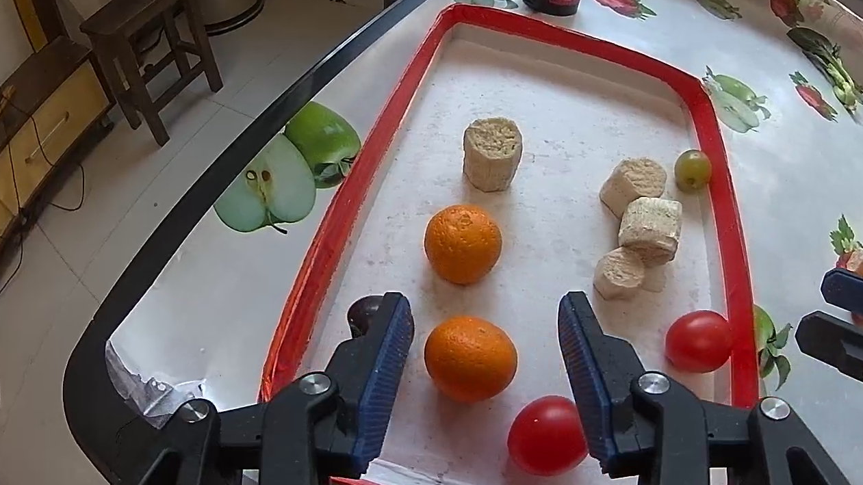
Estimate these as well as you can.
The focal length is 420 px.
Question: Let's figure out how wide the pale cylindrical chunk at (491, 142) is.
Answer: 2.8cm

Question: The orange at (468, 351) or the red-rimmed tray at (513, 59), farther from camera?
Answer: the red-rimmed tray

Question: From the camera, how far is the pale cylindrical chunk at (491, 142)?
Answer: 20.7cm

